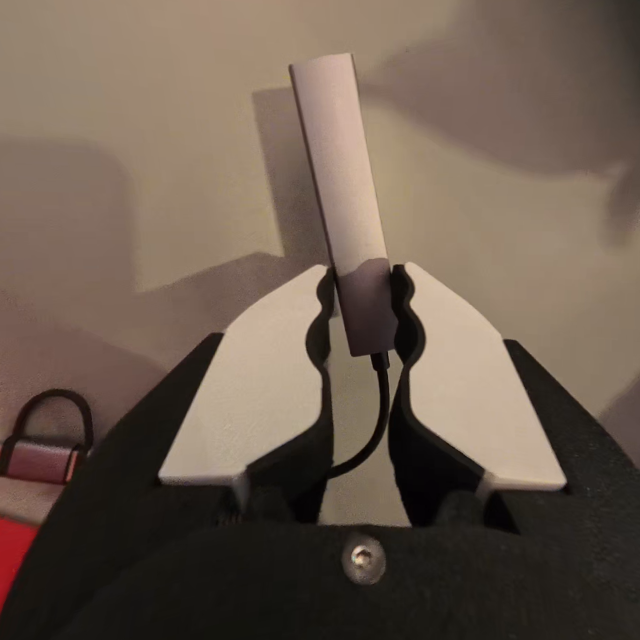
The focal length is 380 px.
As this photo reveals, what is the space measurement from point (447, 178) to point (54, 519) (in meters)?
0.189

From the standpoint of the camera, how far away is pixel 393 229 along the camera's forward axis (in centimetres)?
18.5

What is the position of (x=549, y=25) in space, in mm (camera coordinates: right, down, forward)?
(118, -152, 169)

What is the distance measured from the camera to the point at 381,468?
0.225 meters

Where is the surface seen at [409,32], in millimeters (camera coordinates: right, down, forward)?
(41, -131, 158)

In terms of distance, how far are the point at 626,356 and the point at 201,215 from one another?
29.8 cm

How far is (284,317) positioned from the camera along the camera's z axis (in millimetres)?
102

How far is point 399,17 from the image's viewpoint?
15.5cm

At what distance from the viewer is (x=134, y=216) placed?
0.523 ft

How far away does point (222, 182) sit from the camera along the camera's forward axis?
16.2cm

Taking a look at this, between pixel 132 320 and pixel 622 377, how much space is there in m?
0.320

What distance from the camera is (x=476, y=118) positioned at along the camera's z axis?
17.6cm

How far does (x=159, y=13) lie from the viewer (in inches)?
5.51

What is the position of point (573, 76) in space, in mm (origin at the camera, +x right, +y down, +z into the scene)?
(139, -134, 180)

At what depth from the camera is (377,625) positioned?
1.80 inches

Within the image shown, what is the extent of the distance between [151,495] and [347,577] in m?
0.034
